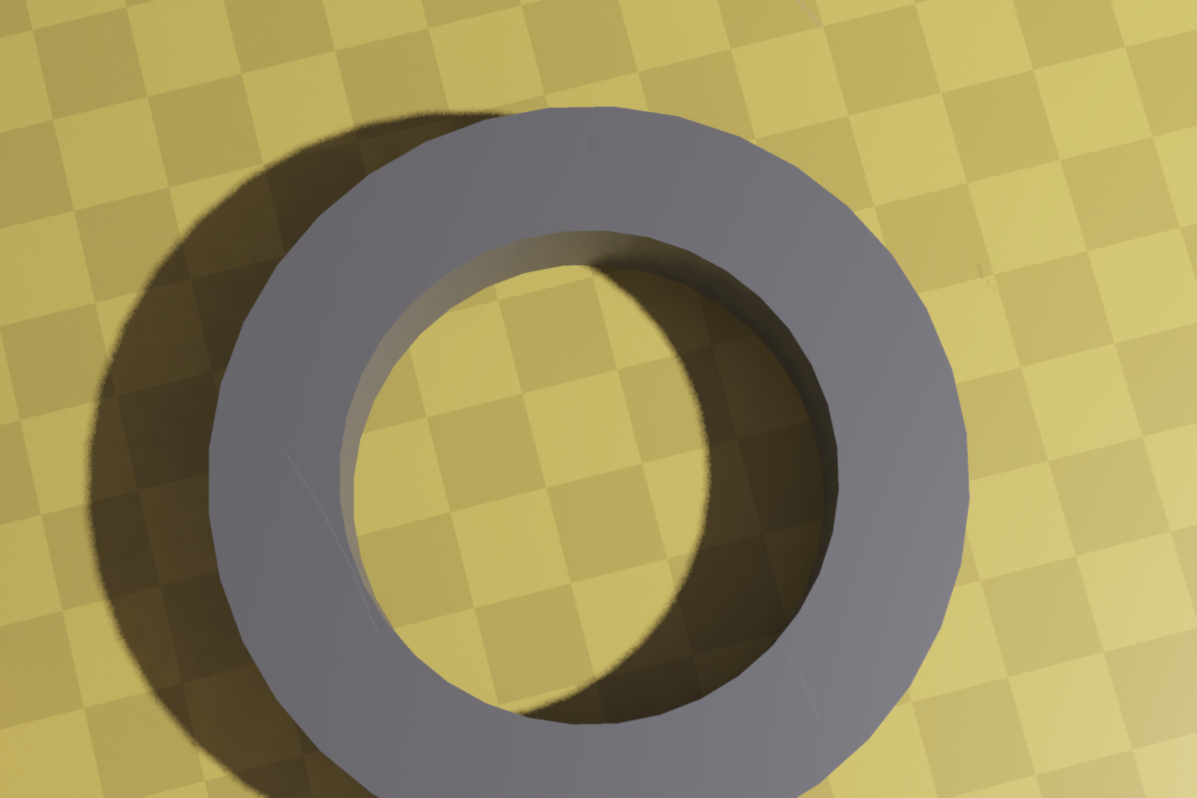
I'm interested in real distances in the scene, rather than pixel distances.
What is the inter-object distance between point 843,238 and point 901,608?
5.8 cm

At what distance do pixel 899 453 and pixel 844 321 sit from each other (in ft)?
0.072

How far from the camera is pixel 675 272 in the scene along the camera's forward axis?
1.331ft

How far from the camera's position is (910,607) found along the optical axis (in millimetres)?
379

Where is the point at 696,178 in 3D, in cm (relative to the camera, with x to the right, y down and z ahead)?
(1.5, -3.4, 39.0)

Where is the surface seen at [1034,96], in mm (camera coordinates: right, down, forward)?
(72, -50, 418)

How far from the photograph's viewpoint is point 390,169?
390mm

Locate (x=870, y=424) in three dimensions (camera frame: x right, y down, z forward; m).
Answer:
(0.041, 0.004, 0.384)

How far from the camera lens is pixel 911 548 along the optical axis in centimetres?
38.1

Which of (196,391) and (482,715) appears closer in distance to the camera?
(482,715)

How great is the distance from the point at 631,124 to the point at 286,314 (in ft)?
0.200

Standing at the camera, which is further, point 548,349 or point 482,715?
point 548,349

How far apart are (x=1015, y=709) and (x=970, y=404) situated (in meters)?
0.050

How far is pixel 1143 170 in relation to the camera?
416 mm

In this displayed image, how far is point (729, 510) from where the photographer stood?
40.6cm

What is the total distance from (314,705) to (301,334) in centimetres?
5.7

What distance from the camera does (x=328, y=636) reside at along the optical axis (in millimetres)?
378

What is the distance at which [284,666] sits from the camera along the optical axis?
0.377m

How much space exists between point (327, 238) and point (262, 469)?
0.037 meters

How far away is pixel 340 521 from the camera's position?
14.99 inches
